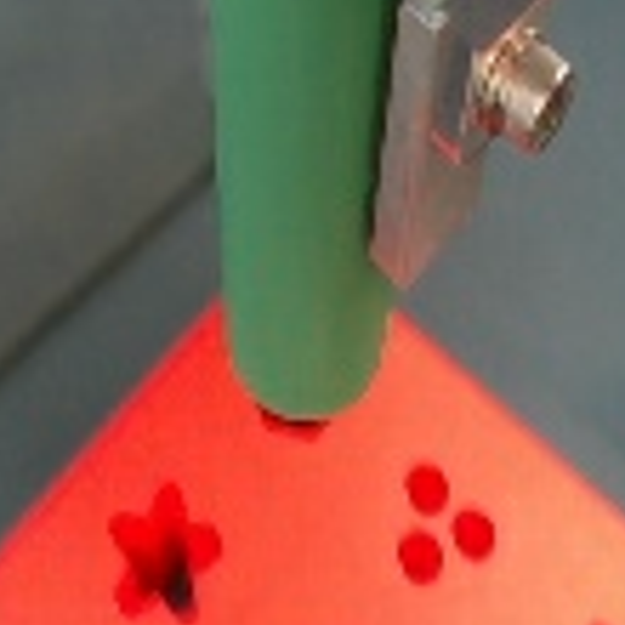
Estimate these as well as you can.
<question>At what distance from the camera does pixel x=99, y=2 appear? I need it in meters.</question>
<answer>Approximately 0.404 meters</answer>
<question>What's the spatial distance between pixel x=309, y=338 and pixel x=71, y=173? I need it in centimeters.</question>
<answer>Approximately 27.8 centimeters</answer>
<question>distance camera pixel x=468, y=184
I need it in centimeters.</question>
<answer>Approximately 13.7 centimeters</answer>
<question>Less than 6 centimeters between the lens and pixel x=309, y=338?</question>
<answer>No</answer>
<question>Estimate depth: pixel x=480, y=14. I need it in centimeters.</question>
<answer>Approximately 10.9 centimeters</answer>
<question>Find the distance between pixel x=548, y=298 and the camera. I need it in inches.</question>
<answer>Approximately 16.5 inches</answer>
